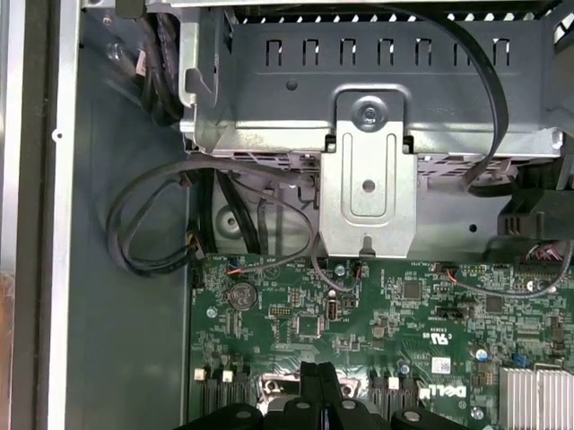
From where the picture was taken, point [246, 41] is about 18.4cm away.
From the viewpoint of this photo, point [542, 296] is 24.9cm away.
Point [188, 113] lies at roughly 13.0cm from the camera.
